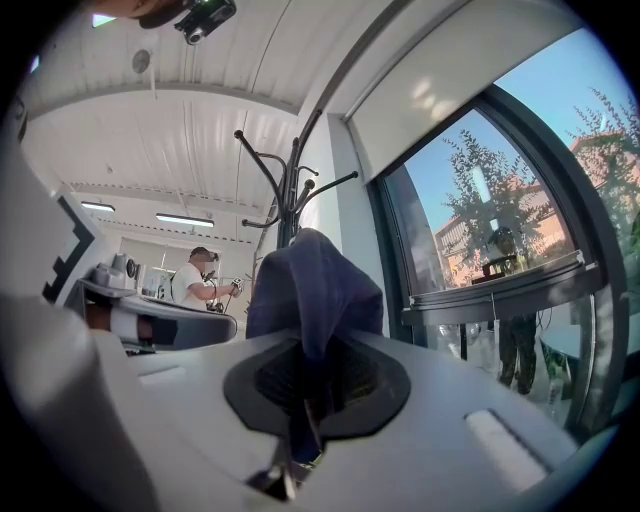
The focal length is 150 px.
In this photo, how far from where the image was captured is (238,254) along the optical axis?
134.34 inches

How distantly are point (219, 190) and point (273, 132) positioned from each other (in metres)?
1.348

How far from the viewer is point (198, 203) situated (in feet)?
6.773

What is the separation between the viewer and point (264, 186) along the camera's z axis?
2.113m

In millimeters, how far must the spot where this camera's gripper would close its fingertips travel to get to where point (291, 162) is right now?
486

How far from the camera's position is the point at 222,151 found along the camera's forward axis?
1.443 metres

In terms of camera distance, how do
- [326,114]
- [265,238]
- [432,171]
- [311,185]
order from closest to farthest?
[311,185]
[432,171]
[326,114]
[265,238]

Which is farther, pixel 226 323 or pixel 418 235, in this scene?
pixel 418 235

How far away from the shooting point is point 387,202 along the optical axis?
72.4 centimetres

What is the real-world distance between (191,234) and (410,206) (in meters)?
4.463

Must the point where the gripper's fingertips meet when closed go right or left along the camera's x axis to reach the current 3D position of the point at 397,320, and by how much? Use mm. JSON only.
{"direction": "right", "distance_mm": 323}

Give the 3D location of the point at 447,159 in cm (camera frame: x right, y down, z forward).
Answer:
(53.6, -40.5, 47.2)

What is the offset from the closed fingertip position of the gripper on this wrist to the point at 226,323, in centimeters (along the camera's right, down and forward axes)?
(-7.9, 0.9, 0.9)

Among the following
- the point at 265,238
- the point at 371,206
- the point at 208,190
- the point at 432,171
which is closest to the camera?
the point at 432,171

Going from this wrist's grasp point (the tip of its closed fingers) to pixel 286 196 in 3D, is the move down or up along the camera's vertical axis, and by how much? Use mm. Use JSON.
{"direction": "up", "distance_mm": 206}

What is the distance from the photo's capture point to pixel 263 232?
3122 millimetres

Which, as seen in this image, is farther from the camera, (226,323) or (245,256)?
(245,256)

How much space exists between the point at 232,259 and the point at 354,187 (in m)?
3.505

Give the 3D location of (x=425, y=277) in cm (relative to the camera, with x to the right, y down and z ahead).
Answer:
(41.4, 9.5, 53.4)

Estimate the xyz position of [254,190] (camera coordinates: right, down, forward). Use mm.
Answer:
(-1070, -1004, 2167)

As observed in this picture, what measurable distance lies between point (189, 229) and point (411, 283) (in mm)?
4391

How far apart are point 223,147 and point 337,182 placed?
1.900 metres

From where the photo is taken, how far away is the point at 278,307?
10.6 cm

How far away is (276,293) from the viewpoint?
0.354 feet

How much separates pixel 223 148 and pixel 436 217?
2.192 m

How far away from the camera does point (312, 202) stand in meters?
0.920
